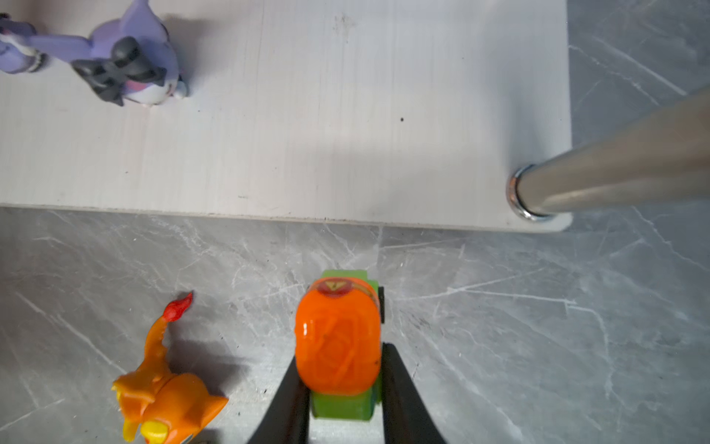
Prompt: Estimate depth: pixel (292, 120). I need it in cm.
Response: 14.3 centimetres.

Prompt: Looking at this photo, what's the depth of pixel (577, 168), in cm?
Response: 10.1 centimetres.

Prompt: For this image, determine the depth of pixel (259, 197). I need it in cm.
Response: 14.0 centimetres.

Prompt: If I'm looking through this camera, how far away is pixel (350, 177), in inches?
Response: 5.5 inches.

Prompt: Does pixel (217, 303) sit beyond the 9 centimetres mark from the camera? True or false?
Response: True.

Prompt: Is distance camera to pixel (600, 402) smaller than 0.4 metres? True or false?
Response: True.

